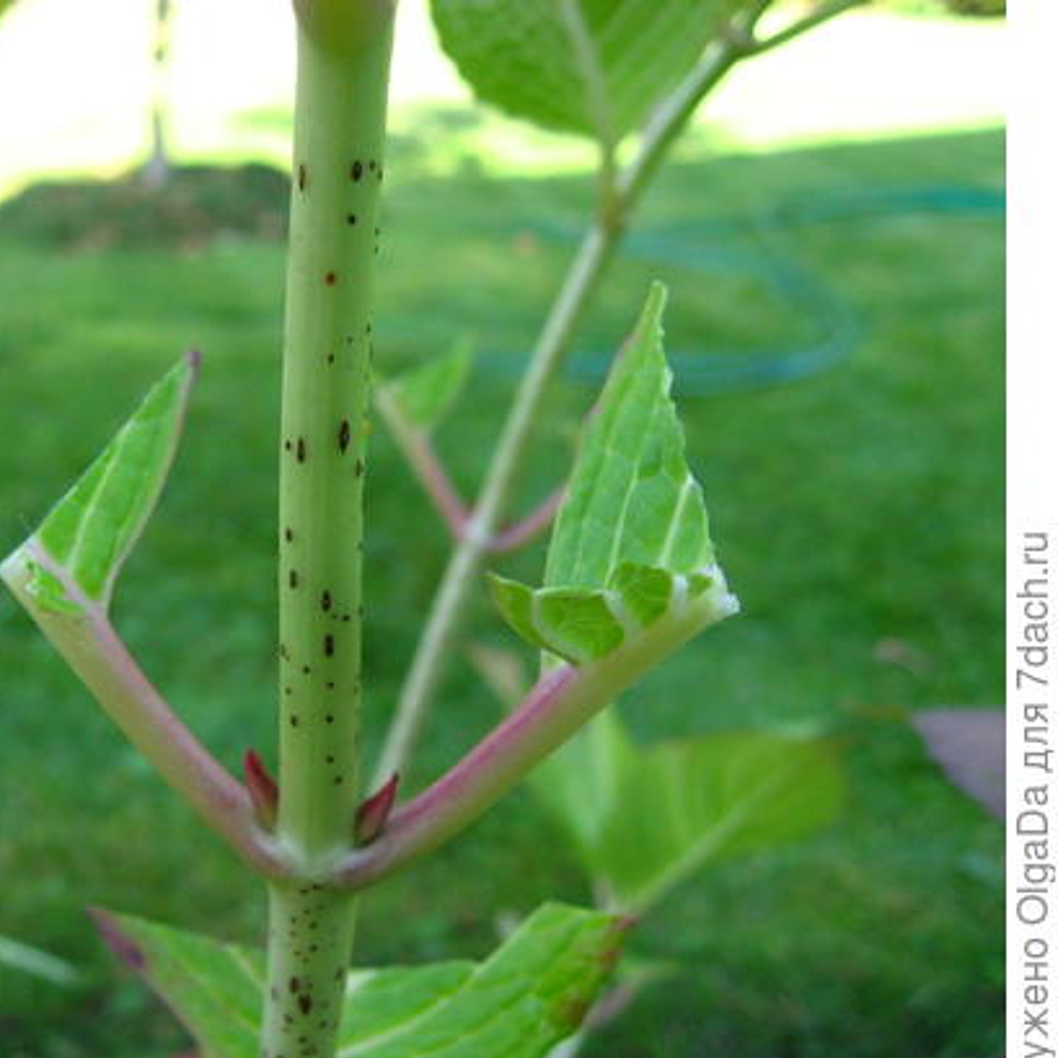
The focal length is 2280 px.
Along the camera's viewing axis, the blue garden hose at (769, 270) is 1924 mm out.
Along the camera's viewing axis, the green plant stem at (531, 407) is 387 mm out.
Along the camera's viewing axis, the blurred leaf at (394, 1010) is 314 mm out.
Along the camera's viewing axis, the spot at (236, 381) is 1535 mm out.
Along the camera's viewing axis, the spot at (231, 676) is 1135 mm out.
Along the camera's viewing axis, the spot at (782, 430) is 1475 mm out.
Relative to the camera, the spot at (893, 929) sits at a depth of 873 mm.
